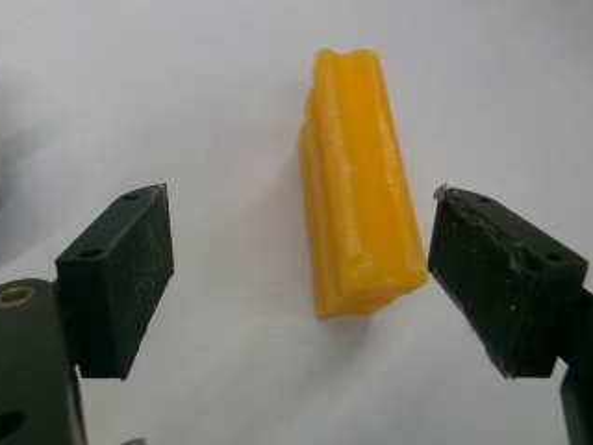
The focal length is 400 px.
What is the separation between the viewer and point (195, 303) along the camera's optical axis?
195 mm

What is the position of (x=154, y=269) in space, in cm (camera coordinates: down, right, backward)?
(1.2, -3.5, -9.6)

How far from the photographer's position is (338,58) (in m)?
0.176

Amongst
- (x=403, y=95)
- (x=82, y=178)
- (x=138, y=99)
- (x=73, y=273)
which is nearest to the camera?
(x=73, y=273)

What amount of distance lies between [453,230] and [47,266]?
18.8 cm

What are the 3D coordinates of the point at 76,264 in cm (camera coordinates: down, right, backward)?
(0.8, -4.0, -7.0)

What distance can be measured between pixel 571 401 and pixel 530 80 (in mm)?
264

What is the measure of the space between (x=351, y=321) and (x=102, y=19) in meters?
0.248

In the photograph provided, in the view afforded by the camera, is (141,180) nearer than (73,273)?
No

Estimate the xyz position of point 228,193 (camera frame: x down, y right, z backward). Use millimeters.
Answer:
(-16, -38, -220)

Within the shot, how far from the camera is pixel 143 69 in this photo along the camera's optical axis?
24.7cm

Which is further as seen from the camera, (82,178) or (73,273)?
(82,178)

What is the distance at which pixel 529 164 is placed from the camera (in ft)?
0.819

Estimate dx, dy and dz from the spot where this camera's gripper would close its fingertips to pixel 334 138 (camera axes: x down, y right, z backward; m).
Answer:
(-0.029, 0.016, -0.054)

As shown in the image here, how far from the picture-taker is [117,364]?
7.6 centimetres

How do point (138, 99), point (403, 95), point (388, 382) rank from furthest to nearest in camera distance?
1. point (403, 95)
2. point (138, 99)
3. point (388, 382)

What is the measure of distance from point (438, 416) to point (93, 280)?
17.4 centimetres

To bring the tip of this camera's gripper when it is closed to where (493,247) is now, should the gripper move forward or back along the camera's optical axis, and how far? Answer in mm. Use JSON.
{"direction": "back", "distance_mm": 23}

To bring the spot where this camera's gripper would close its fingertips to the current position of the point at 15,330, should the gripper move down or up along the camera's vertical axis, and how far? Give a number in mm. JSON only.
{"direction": "down", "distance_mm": 22}

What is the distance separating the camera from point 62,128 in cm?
22.4

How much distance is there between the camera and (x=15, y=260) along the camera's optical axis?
0.193 meters

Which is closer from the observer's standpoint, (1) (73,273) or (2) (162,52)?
(1) (73,273)

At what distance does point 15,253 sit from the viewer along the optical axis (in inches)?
7.64

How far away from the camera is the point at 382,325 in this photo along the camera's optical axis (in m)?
0.202

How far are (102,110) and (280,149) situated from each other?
0.355ft

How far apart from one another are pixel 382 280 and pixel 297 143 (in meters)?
0.120

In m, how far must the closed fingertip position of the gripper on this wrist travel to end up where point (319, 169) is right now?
0.072
